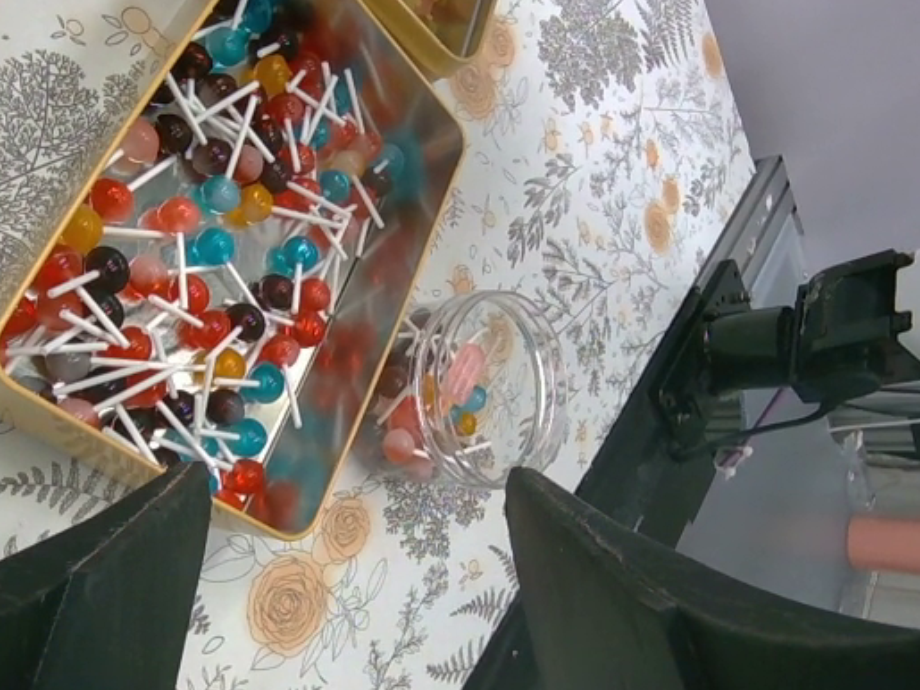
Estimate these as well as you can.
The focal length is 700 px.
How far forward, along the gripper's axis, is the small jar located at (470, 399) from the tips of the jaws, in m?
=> 0.126 m
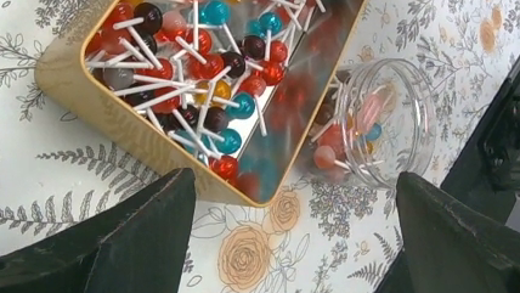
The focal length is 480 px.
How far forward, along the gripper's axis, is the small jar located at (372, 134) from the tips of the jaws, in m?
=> 0.128 m
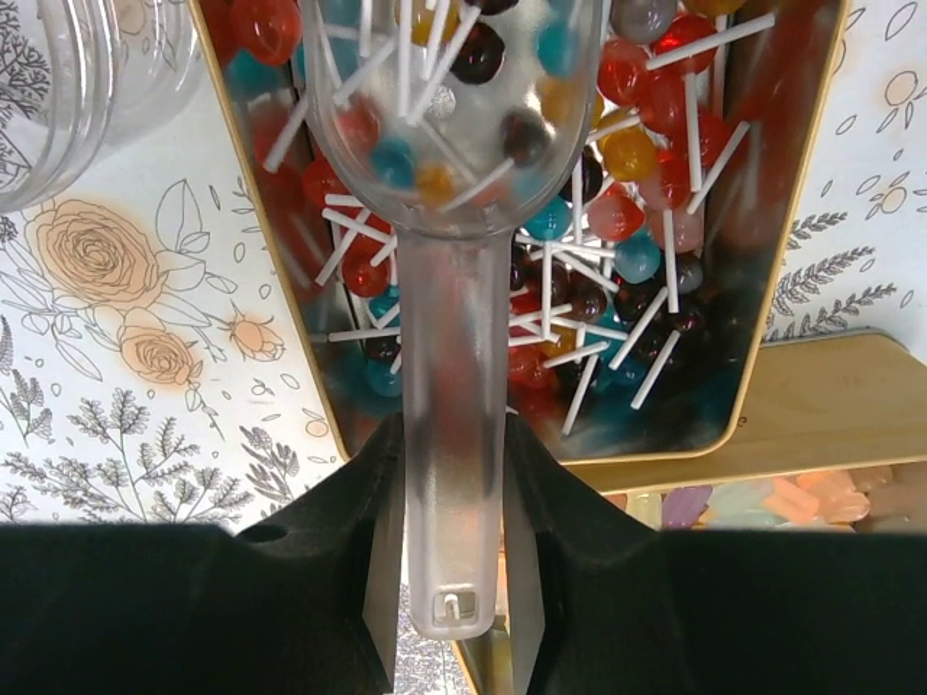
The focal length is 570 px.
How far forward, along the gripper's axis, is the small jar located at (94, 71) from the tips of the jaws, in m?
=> 0.074 m
